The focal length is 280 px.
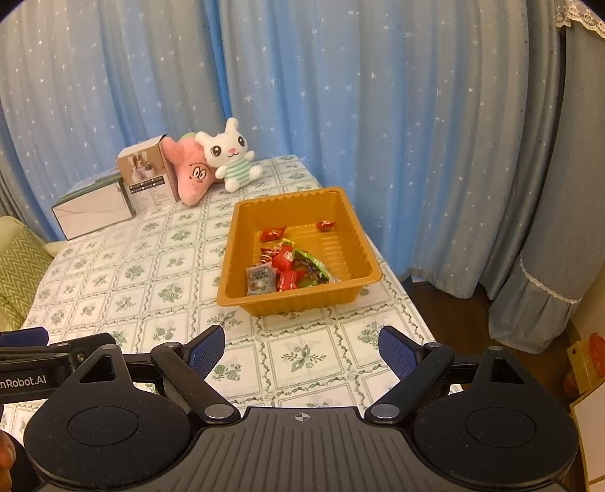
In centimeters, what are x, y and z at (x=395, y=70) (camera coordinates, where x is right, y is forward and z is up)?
(29.6, 70.8, 60.1)

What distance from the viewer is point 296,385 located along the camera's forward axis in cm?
31.7

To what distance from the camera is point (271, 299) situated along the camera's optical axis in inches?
13.48

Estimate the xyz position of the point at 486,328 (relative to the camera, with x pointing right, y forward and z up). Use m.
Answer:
(0.893, 1.137, -0.321)

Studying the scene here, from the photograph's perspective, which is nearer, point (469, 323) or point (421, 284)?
point (469, 323)

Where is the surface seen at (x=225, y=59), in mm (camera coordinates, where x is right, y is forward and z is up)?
(-229, 671, 610)

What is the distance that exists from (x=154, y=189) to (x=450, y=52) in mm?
1025

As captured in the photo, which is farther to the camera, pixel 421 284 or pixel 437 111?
pixel 421 284

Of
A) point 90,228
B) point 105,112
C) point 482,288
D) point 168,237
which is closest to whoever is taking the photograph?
point 168,237

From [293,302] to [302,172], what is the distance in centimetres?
49.1

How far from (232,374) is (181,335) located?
113mm

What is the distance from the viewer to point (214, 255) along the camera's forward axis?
0.525 metres

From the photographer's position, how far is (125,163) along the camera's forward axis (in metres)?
0.623

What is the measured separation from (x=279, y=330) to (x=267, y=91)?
721 millimetres

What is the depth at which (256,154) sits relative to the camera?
88.0 cm

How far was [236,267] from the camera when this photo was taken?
42.2cm

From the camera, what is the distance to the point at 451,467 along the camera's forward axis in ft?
0.120

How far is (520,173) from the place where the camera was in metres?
0.830

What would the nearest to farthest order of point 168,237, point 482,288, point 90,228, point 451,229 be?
point 168,237, point 90,228, point 451,229, point 482,288

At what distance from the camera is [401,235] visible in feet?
3.872

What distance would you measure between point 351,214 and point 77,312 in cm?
57.3

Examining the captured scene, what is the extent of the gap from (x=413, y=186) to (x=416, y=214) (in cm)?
14.7

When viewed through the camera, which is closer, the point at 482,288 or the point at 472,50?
the point at 472,50
